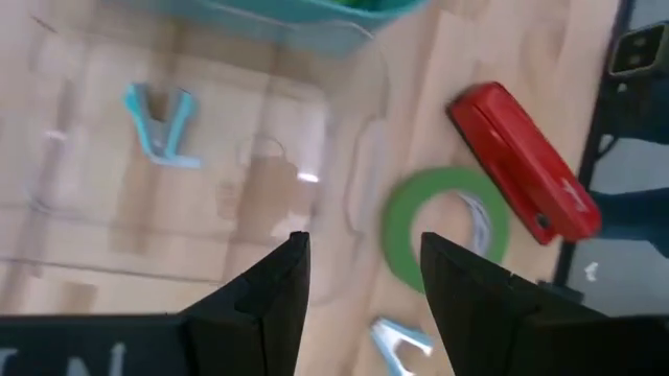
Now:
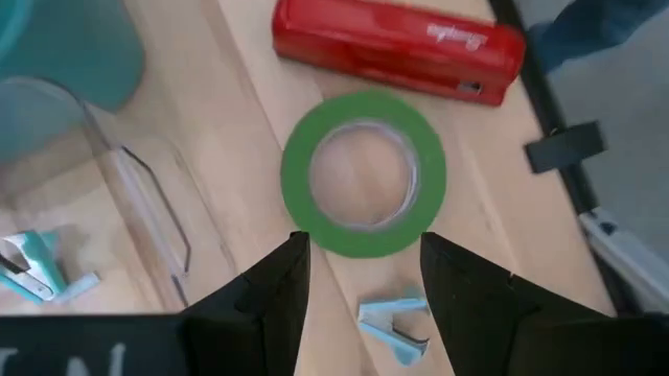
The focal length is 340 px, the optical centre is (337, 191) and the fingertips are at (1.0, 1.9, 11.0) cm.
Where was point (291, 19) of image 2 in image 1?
[487, 104]
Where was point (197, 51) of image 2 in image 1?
[398, 62]
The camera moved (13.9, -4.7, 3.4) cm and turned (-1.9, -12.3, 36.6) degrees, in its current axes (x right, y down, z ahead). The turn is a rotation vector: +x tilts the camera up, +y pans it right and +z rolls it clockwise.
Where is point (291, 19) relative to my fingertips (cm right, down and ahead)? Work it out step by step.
Match in image 1: (487, 104)
Lens distortion: small
With the camera's turn undone = (487, 104) rotated by (1.9, 12.3, -36.6) degrees = (482, -23)
Parallax in x = 482 - 291 = 191 px
Pixels from centre = 482 - 337 = 145 px
Depth = (focal length * move right - pixels from centre * move ahead) / parallax = (340 * 13.9 - 145 * 3.4) / 191 = (4726 - 493) / 191 = 4233 / 191 = 22.2 cm
Right of the camera = (x - centre x) * depth / focal length = (291 - 337) * 22.2 / 340 = -3.0 cm
Down from the camera = (y - centre y) * depth / focal length = (19 - 191) * 22.2 / 340 = -11.2 cm
From the fingertips = (right, down, depth) - fingertips = (-3.0, -11.2, 22.2) - (1.0, 1.9, 11.0) = (-4.0, -13.1, 11.2) cm
Would closing now pinch that exact spot? no
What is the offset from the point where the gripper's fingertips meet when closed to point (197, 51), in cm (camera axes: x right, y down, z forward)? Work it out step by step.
Match in image 1: (398, 62)
Lens distortion: small
With the camera's turn undone = (398, 62) rotated by (1.9, 12.3, -36.6) degrees = (374, 10)
Parallax in x = 374 - 197 = 177 px
Pixels from centre = 374 - 337 = 37 px
Depth = (focal length * move right - pixels from centre * move ahead) / parallax = (340 * 13.9 - 37 * 3.4) / 177 = (4726 - 125.8) / 177 = 4600.2 / 177 = 26.0 cm
Right of the camera ≈ -10.9 cm
Down from the camera ≈ -10.8 cm
From the fingertips = (right, down, depth) - fingertips = (-10.9, -10.8, 26.0) - (1.0, 1.9, 11.0) = (-11.9, -12.7, 15.0) cm
Would closing now pinch that exact spot? no
